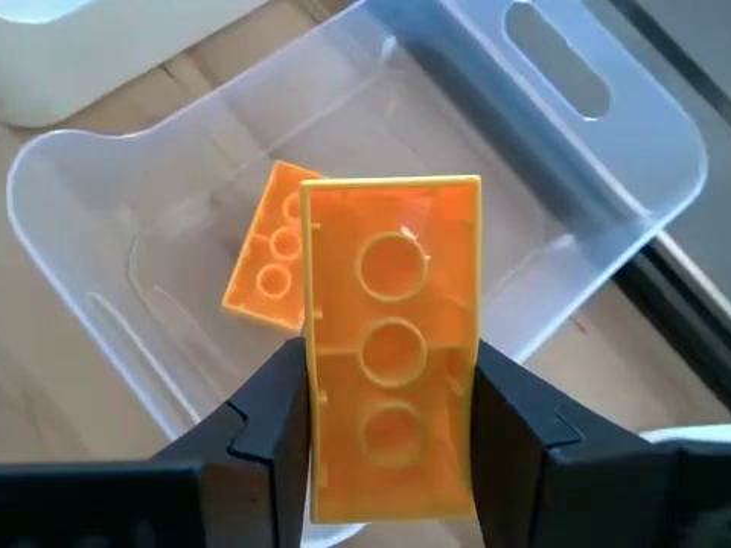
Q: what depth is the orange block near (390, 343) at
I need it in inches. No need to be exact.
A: 4 inches
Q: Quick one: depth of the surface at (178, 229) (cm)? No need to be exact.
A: 21 centimeters
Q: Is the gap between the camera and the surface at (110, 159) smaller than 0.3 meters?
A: Yes
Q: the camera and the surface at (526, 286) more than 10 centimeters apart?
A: Yes
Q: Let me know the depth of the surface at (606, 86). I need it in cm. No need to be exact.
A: 20 centimeters
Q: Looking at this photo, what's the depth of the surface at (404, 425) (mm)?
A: 89 millimeters
